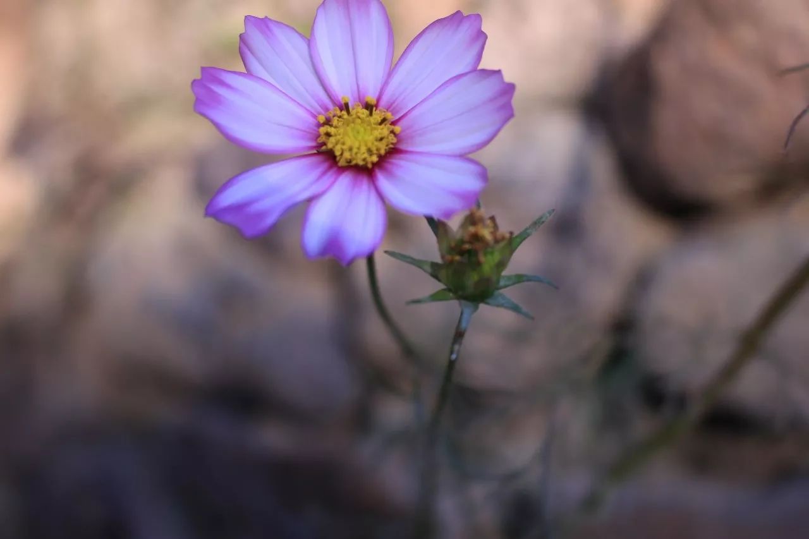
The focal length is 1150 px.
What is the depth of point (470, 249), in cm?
21.2
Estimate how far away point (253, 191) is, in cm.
21.1
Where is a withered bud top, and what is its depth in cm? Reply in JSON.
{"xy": [474, 238], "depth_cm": 21.4}
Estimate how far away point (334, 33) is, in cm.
23.1
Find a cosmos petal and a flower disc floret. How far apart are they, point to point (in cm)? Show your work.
Cosmos petal: pixel (270, 193), depth ≈ 21.1 cm
Flower disc floret: pixel (358, 133), depth ≈ 23.2 cm
Offset across the image ≈ 2.0 cm
Depth offset = 23.2 − 21.1 = 2.1 cm
Total distance = √(offset across the image² + depth offset²) = √(2.0² + 2.1²) = 2.9 cm
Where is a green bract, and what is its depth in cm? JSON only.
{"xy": [476, 261], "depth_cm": 21.2}
